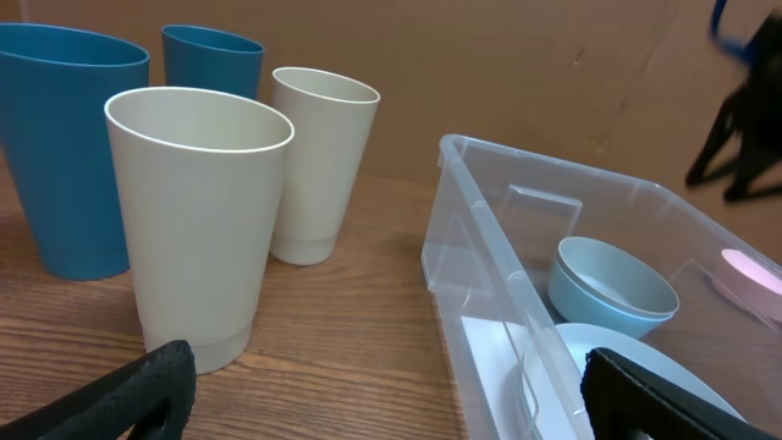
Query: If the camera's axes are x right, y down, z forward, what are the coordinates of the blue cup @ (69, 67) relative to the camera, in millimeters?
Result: -182, -87, 221
